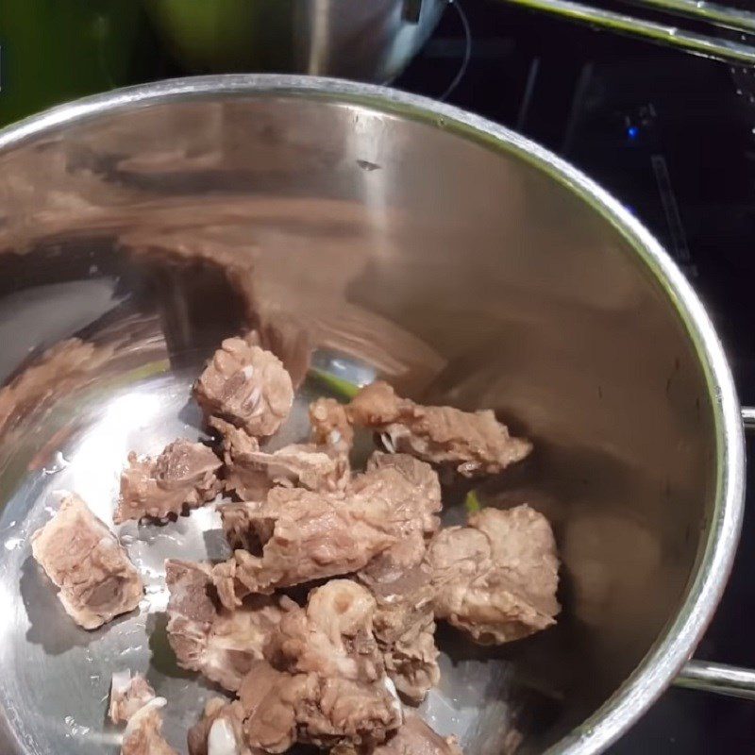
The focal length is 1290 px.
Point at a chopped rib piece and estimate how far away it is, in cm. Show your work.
Pixel: (326, 528)
Endpoints: (212, 573), (439, 486)
Apparent size = √((439 − 212)² + (573 − 486)²) = 243 px
Physical size ≈ 6.5 cm
Distance from the camera = focal length × physical size / apparent size = 1290 × 6.5 / 243 = 34.5 cm
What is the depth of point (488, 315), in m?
0.384
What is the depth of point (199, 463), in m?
0.377
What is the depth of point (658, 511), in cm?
33.2
